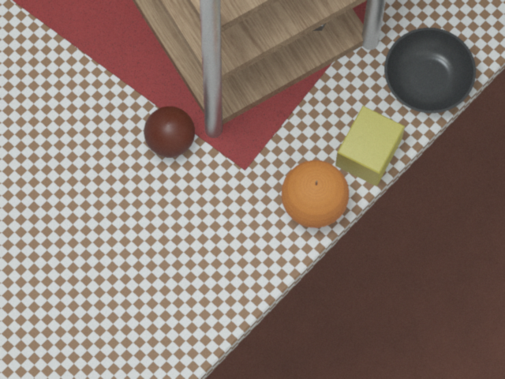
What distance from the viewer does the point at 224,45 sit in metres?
2.238

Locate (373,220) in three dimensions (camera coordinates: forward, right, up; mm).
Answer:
(3129, 178, -46)

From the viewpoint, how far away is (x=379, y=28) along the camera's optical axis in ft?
7.709

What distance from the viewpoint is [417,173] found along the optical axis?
124.09 inches

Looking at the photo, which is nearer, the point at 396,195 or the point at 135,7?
the point at 135,7

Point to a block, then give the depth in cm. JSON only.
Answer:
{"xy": [369, 145], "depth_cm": 232.0}

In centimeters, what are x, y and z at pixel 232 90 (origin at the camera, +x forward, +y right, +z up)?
(236.9, -2.2, 11.0)

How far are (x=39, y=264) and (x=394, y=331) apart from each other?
88.0 centimetres

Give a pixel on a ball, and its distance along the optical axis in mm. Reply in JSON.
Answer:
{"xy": [169, 132], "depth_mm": 2312}

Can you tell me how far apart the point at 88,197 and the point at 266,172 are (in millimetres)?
198

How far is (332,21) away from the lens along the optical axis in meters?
2.395

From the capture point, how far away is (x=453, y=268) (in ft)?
10.195

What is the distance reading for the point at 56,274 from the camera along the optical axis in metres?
2.322

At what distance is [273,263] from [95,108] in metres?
0.267

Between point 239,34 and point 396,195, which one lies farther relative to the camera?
point 396,195

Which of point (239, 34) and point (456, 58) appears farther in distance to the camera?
point (456, 58)

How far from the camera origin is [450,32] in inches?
93.80

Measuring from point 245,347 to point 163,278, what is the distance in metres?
0.763

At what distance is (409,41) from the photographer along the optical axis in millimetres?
2389
